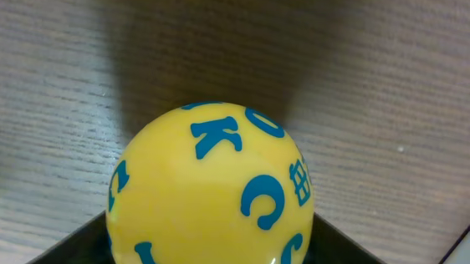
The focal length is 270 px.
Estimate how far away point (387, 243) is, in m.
0.15
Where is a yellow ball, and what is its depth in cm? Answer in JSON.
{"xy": [211, 210], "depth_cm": 6.4}
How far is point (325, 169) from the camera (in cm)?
12.7
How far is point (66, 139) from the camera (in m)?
0.12
